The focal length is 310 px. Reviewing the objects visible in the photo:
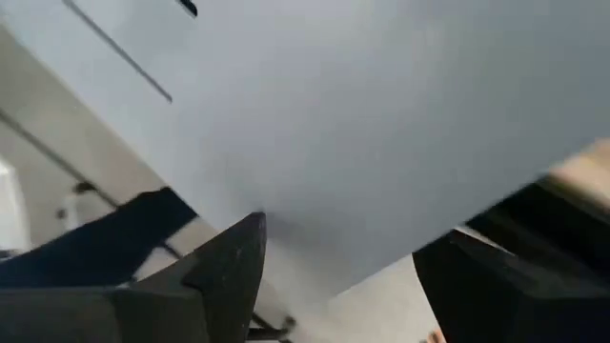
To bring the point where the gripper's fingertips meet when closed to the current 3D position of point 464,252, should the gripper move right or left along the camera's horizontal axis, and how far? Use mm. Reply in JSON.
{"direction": "right", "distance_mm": 27}

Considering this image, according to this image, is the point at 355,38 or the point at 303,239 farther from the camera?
the point at 303,239

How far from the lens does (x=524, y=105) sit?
0.07 m

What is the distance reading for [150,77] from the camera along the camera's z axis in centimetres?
11.1

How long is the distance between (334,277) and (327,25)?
8.1cm

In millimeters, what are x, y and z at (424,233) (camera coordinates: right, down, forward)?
(33, 18, 88)

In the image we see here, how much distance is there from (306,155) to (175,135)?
0.179 feet

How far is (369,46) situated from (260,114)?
0.128 ft

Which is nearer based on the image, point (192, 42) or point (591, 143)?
point (591, 143)

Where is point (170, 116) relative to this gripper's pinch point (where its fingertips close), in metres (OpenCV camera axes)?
(-0.062, -0.039, 0.004)

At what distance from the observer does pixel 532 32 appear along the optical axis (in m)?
0.06

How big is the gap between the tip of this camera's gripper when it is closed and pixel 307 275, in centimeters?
2.4

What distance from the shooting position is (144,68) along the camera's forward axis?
11.0 centimetres

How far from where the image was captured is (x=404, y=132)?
79 millimetres

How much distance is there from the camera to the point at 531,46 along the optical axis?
61 millimetres

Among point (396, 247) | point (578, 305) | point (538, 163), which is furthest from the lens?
point (396, 247)

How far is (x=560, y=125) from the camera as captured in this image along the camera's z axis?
63 millimetres

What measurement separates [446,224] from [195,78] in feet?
0.29

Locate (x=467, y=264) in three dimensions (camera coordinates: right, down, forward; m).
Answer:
(0.037, 0.022, 0.072)

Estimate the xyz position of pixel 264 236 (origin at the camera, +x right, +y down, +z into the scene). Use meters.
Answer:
(-0.015, 0.022, 0.101)

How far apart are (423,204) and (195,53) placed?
83 millimetres

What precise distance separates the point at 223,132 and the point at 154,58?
36 millimetres

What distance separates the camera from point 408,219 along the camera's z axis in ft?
0.29

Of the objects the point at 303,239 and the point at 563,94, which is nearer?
the point at 563,94

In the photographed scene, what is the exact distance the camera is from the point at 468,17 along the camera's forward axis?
64mm

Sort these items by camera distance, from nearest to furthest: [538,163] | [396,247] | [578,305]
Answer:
[578,305]
[538,163]
[396,247]
